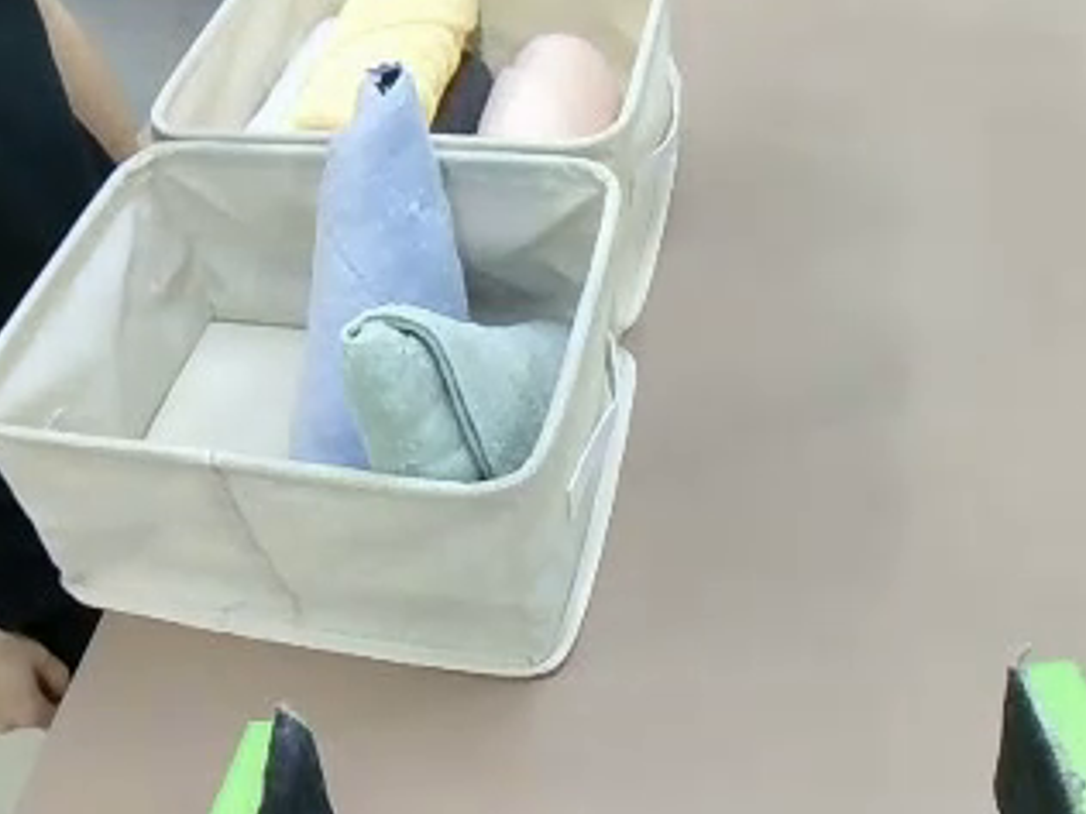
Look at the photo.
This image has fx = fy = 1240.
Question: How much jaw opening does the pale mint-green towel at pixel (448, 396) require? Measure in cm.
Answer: 6.5 cm

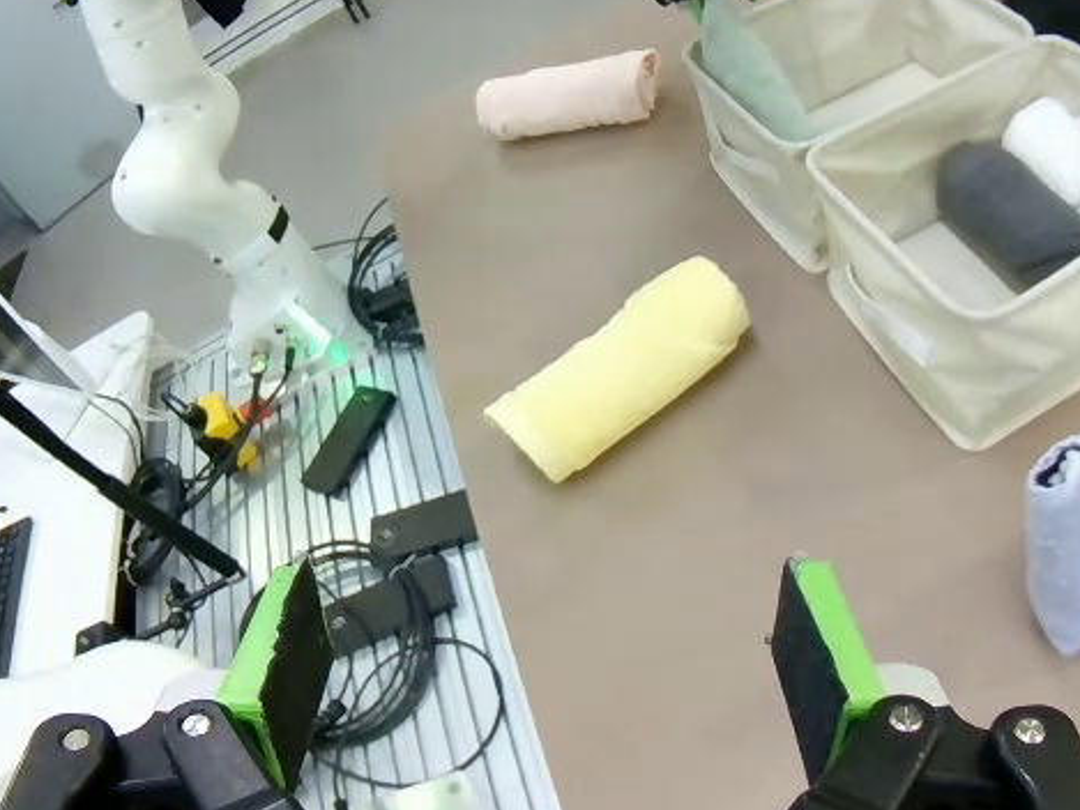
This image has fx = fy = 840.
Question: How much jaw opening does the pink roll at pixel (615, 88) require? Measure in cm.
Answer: 7.8 cm

